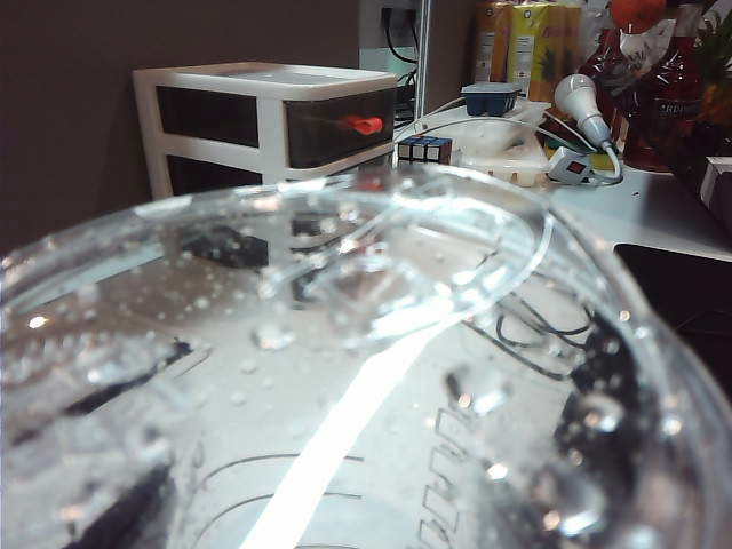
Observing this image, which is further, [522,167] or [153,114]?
[522,167]

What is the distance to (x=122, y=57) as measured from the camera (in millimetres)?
385

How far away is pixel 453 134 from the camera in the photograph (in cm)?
69.1

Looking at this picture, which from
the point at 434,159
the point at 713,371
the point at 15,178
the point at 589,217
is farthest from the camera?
the point at 434,159

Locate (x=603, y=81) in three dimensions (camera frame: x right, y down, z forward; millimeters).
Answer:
(368, -314, 845)

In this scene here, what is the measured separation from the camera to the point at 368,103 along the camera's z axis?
383 mm

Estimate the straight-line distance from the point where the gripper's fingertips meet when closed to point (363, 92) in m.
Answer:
0.327

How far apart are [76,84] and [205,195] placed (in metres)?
0.115

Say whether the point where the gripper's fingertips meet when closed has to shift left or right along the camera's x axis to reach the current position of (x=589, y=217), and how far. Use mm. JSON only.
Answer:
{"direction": "right", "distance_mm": 248}

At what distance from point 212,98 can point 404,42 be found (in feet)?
2.984

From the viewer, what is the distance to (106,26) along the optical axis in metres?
0.368

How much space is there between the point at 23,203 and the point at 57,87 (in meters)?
0.082

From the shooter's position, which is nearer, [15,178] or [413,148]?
[15,178]

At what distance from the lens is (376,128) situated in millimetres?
389

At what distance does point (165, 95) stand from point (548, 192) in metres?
0.470

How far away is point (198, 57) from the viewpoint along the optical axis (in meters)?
0.441

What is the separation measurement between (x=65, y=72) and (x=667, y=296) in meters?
0.464

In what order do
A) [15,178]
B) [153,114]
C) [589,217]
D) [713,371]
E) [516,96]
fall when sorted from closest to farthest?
[713,371], [15,178], [153,114], [589,217], [516,96]

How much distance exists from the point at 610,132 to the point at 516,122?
17.5cm

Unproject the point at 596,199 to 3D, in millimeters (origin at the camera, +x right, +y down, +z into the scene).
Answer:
(272, -94, 642)

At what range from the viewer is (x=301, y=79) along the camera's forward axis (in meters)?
0.369

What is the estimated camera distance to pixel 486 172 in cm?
68.5

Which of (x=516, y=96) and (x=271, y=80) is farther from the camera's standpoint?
(x=516, y=96)

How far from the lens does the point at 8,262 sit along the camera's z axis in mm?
356

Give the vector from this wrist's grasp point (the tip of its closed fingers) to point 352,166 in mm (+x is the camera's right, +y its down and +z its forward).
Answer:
(-8, -119, 290)

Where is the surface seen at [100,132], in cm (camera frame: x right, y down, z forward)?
(-20.4, -10.6, 38.6)
